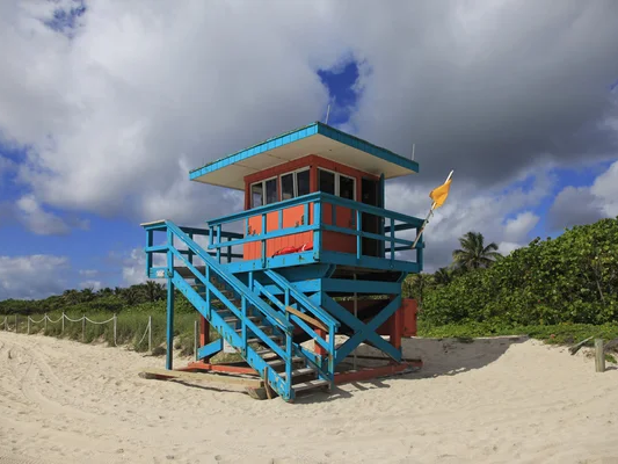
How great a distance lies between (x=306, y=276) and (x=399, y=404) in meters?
2.80

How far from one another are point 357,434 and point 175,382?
16.3ft

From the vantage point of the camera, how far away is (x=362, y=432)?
642cm

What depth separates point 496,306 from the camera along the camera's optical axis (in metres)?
18.0

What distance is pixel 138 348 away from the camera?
54.6 ft

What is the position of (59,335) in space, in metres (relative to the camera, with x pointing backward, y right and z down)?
(-22.10, -10.78, 4.48)

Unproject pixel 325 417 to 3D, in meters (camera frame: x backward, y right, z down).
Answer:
(-7.10, 0.22, 2.57)

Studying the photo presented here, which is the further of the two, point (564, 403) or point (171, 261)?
point (171, 261)

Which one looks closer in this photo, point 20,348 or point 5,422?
point 5,422

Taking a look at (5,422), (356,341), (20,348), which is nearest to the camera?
(5,422)

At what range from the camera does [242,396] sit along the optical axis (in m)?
8.72

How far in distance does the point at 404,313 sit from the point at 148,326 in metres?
8.96

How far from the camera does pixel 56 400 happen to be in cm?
860

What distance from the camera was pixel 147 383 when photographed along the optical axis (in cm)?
1000

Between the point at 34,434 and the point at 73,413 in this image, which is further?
the point at 73,413

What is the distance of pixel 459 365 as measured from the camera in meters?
12.0

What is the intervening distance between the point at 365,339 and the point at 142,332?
33.4 ft

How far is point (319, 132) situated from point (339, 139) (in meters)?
0.62

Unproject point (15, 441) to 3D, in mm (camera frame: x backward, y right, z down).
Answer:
(-5855, -3362, 2398)

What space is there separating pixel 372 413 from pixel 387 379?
2700mm

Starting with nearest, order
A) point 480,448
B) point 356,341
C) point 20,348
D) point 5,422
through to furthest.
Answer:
point 480,448
point 5,422
point 356,341
point 20,348

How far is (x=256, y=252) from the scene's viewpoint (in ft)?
36.0

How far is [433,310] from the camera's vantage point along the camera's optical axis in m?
21.3
